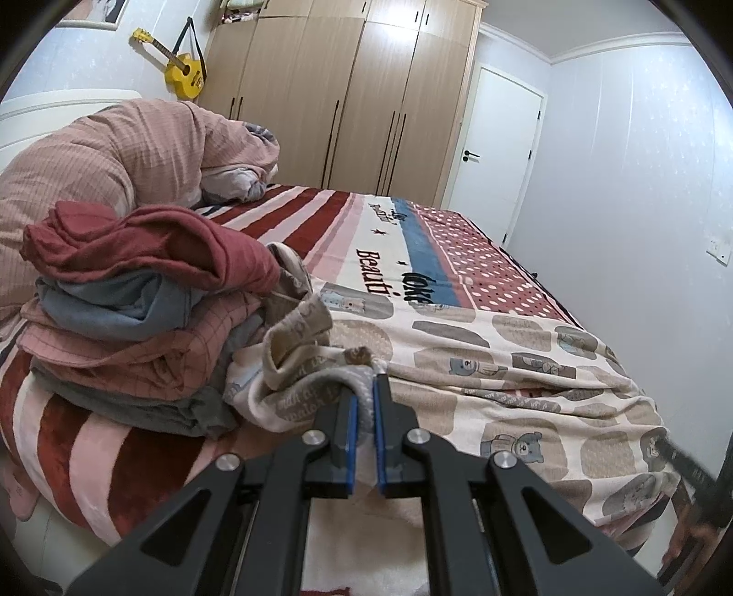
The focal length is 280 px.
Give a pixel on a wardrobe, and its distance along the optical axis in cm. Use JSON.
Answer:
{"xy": [344, 92], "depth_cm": 159.8}

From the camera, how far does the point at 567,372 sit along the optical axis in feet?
1.00

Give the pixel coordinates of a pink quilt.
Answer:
(114,151)

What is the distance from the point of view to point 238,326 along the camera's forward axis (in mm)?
268

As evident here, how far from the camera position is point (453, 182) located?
2485 mm

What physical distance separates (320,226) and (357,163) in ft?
4.78

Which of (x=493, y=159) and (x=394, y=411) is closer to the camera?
(x=394, y=411)

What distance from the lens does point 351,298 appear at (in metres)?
0.42

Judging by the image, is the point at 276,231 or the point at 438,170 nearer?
the point at 276,231

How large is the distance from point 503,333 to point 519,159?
283.0cm

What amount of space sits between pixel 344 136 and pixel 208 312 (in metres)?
2.04

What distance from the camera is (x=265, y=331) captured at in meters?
0.31

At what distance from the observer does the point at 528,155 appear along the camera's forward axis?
88.30 inches

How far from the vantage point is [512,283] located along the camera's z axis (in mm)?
616

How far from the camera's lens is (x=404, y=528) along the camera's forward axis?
156 mm

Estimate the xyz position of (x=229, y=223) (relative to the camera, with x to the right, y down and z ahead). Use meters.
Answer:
(-0.369, -0.232, 0.677)

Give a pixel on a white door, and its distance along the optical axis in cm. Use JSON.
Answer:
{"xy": [495, 151], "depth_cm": 227.6}

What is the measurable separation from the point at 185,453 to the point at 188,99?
2.53 metres

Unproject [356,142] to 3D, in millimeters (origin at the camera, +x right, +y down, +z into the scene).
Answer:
(-62, -1232, 1815)

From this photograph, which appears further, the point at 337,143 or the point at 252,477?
the point at 337,143
